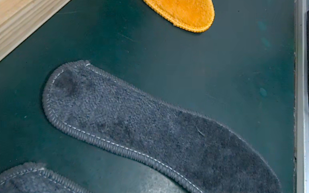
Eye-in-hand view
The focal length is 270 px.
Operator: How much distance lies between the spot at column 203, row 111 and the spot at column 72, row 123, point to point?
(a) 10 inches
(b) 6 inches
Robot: b
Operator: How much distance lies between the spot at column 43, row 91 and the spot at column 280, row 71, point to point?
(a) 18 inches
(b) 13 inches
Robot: b
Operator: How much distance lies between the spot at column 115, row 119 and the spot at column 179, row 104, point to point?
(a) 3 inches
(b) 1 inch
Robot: a
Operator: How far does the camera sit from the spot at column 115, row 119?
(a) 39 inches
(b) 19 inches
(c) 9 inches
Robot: c
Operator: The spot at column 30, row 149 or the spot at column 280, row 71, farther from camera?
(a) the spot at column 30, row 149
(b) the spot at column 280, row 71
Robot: b
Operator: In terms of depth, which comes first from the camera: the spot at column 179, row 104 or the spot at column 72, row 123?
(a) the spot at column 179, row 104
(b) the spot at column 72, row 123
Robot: b
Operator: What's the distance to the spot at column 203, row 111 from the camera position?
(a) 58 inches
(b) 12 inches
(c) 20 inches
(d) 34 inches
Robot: b
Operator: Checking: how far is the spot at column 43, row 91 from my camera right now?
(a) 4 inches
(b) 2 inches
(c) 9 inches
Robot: c
